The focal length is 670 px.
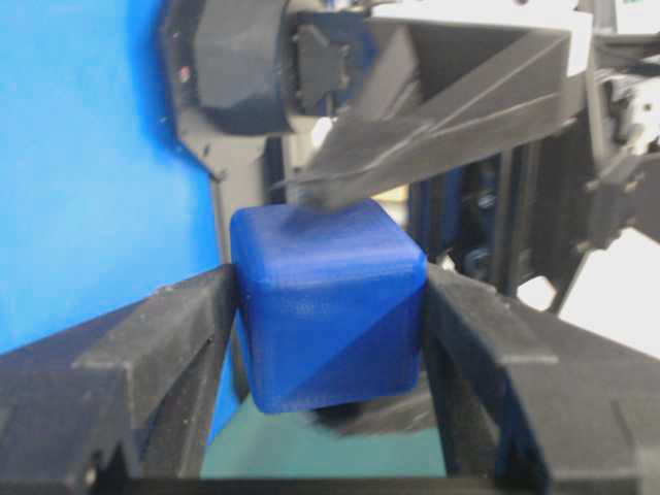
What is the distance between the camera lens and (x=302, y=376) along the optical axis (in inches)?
5.58

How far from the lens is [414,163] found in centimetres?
11.8

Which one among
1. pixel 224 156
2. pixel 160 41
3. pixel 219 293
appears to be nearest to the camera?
pixel 219 293

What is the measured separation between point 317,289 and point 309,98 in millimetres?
464

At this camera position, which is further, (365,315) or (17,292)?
(17,292)

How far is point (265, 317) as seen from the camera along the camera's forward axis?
0.133m

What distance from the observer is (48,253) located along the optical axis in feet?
1.443

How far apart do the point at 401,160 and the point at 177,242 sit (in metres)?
0.490

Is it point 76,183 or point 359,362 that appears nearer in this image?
point 359,362

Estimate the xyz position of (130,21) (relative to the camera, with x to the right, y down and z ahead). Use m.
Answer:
(-0.144, -0.173, 0.492)

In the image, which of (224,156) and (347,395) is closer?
(347,395)

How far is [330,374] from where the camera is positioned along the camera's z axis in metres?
0.143

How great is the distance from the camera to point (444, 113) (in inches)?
4.70

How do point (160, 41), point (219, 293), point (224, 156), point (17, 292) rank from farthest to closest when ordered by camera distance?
point (224, 156) → point (160, 41) → point (17, 292) → point (219, 293)

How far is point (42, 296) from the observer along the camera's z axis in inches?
17.29

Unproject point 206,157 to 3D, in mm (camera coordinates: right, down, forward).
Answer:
(-104, -87, 582)

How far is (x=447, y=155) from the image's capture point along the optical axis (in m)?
0.121

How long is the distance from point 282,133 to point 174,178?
10.1 centimetres

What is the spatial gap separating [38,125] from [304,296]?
0.347 metres

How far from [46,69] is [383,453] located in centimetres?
49.1

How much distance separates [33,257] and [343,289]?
13.79 inches

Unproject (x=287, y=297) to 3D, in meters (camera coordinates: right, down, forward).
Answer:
(-0.008, 0.008, 0.132)

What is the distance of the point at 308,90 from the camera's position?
571 millimetres
